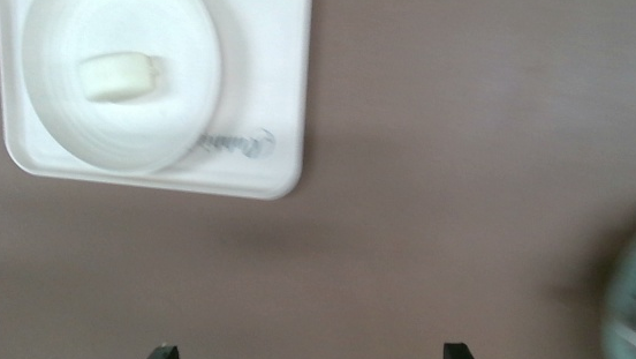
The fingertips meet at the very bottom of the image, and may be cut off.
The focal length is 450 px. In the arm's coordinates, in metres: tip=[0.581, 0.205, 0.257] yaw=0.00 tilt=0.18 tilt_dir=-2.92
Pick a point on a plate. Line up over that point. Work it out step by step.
Plate: at (114, 0)
Spot straight below the gripper: (375, 212)
Offset right in the picture: about -0.241 m
Offset up in the picture: about 0.196 m
Picture right, in the arm's axes = (cos(yaw), sin(yaw)) = (cos(0.00), sin(0.00)) = (1.000, 0.000)
Picture up, in the arm's axes = (-sin(yaw), cos(yaw)) = (0.000, 1.000)
Move = offset right * picture right + offset up * picture up = -0.241 * (1.000, 0.000) + 0.196 * (0.000, 1.000) = (-0.241, 0.196) m
Target = tip + move = (0.581, 0.205) + (-0.241, 0.196) = (0.340, 0.401) m
Length of the move = sqrt((-0.241)^2 + 0.196^2) = 0.311 m
Lined up before moving (within 0.02 m)? 0.311 >= 0.02, so no
